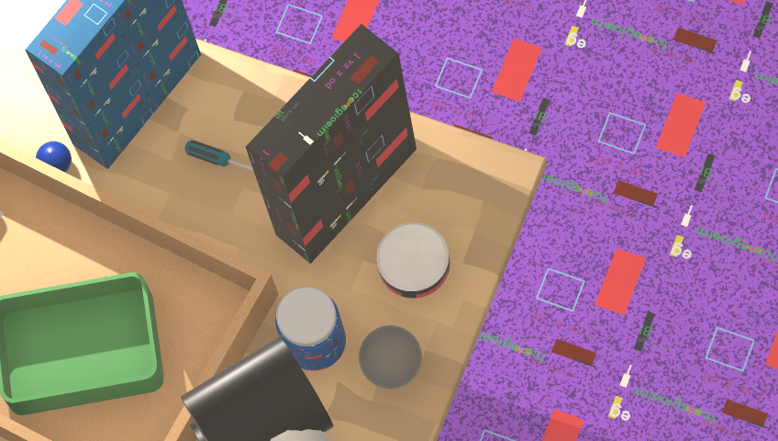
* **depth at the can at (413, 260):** 11 ft.
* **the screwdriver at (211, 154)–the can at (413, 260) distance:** 1 ft.
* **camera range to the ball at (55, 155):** 11 ft.
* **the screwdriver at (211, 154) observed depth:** 11 ft.
